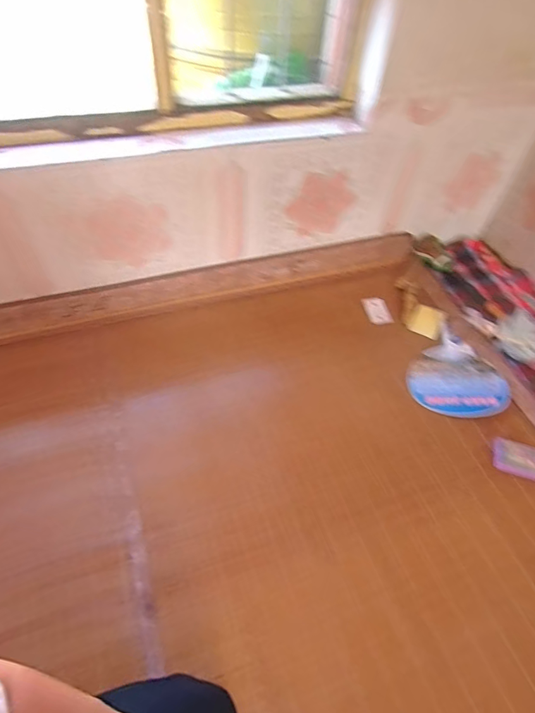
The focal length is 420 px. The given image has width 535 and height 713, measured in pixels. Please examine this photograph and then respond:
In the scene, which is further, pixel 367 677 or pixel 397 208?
pixel 397 208

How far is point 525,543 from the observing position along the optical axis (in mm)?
832

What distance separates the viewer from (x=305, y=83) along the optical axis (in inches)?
39.95

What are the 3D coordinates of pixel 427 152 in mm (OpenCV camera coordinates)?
(436, -554, 1133)

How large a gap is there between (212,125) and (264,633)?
1055 mm

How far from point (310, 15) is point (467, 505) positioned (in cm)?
120.0

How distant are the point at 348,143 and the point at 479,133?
1.300ft

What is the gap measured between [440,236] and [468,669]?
1225 mm

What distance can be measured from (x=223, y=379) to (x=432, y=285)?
0.719 meters

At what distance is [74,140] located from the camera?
90.0 cm

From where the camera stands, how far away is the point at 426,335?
3.844 feet

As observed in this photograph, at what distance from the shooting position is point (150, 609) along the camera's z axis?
2.384 ft

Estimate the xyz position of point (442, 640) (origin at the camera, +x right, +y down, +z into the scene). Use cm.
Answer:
(30.3, 49.2, 72.2)

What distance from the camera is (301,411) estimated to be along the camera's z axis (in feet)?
3.226

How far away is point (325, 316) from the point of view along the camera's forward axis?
1.187m

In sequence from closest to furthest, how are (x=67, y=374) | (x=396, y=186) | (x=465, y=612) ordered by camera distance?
1. (x=465, y=612)
2. (x=67, y=374)
3. (x=396, y=186)

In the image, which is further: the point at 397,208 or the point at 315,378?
the point at 397,208

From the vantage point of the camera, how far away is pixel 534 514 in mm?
857

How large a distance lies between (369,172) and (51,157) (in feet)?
2.549

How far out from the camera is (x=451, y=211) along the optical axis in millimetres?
1367

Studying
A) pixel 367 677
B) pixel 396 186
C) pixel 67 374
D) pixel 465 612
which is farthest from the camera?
pixel 396 186

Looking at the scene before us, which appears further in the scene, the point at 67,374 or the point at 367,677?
the point at 67,374

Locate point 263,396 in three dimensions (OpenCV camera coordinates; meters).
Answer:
(-0.010, 0.096, 1.000)
